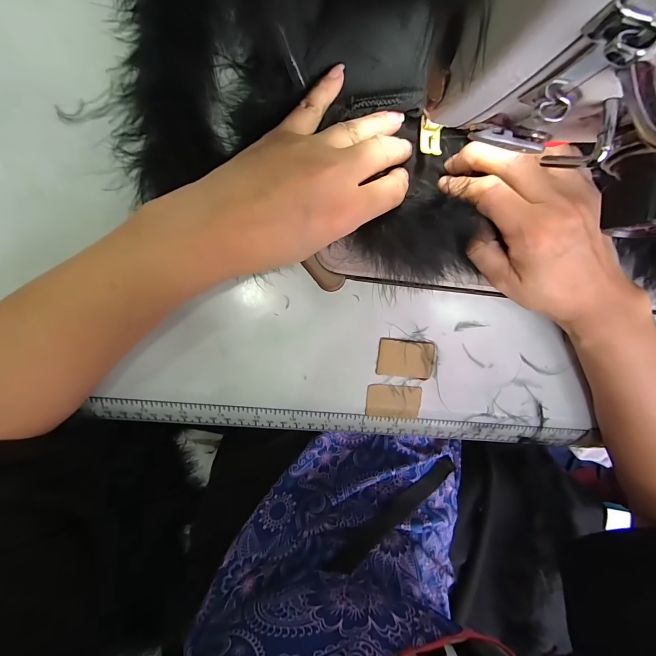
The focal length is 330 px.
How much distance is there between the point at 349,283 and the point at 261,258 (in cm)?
6.9

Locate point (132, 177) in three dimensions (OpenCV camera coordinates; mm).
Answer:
(-109, -84, 184)

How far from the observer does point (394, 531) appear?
0.418 metres

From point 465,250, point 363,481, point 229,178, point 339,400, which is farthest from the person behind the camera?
point 363,481

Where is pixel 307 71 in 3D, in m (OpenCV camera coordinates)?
(-0.012, -0.144, 0.185)

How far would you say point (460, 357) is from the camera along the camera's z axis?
0.773 ft

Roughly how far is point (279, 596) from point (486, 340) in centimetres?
26.1

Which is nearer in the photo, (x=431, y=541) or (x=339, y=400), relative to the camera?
(x=339, y=400)

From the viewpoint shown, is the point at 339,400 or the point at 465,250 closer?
the point at 465,250

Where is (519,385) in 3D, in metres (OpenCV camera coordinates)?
(0.139, 0.042, 0.239)

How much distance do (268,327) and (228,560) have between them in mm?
315

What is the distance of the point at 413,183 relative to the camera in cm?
21.3

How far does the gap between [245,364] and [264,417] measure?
0.044 metres

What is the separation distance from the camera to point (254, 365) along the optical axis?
219 mm

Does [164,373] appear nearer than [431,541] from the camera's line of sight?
Yes

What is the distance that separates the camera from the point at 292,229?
0.540 feet

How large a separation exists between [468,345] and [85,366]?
235mm

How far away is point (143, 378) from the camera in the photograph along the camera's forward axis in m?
0.217

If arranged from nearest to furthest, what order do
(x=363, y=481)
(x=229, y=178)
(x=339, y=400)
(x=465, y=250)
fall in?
1. (x=229, y=178)
2. (x=465, y=250)
3. (x=339, y=400)
4. (x=363, y=481)

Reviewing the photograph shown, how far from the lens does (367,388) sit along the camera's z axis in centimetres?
23.2

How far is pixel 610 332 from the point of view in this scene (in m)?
0.198

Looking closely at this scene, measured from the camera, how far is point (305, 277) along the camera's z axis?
0.218 meters

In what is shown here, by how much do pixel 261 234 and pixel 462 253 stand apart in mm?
129
